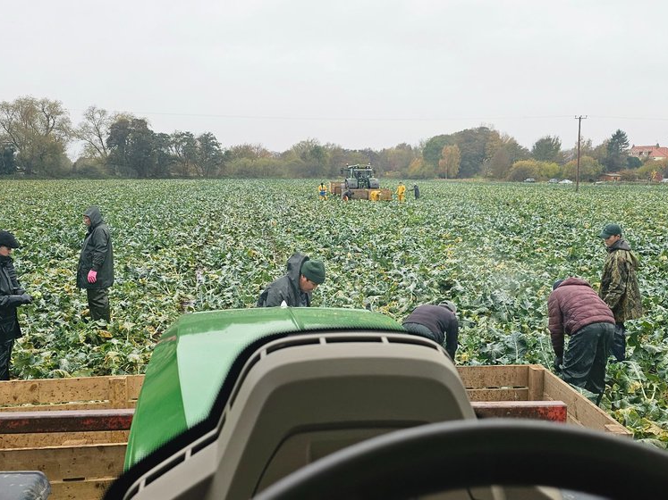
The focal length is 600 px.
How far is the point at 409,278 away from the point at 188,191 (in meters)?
39.5

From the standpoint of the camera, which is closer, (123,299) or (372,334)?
(372,334)

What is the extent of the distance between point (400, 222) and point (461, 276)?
35.2 ft

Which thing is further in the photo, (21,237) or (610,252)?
(21,237)

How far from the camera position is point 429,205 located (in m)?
32.2

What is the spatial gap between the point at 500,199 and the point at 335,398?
40090 millimetres

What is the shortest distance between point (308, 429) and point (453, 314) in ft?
14.1

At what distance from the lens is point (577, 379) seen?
604 cm

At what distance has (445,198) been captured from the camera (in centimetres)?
4075

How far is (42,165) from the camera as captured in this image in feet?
253

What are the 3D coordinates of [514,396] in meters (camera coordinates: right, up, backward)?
(1.56, -1.27, -5.15)

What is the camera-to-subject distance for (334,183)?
131 ft

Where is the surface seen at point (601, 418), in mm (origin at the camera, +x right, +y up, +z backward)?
(1818, -1145, -4031)

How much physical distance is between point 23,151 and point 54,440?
82291mm

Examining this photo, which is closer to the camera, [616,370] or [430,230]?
[616,370]

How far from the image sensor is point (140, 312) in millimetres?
10002

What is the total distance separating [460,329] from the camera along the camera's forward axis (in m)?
8.53

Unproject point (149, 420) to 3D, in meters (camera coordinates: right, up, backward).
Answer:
(-0.79, -0.74, -2.62)

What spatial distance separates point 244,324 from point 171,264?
454 inches

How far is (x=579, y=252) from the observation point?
15.5m

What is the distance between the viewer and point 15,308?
6929mm

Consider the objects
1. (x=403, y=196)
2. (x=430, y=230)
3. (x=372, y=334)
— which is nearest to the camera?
(x=372, y=334)

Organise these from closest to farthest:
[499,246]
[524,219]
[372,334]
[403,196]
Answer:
[372,334]
[499,246]
[524,219]
[403,196]
